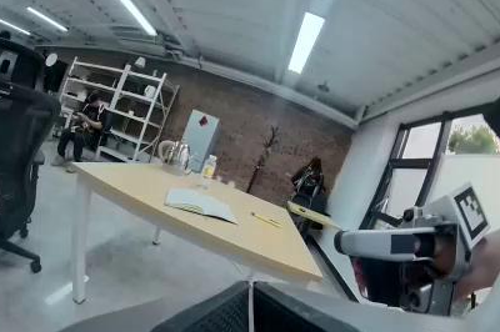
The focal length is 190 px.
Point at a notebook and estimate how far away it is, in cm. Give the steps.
Location: (180, 197)
Endpoints: (168, 194), (231, 211)
Size in the image = sqrt((231 - 168)^2 + (211 - 194)^2) = 65 px
Real size: about 27.2 cm
Distance = focal length * real size / size in the image = 190 * 27.2 / 65 = 79.5 cm
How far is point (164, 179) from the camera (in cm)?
91.4
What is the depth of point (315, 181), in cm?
283.9
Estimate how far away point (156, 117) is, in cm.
368.0
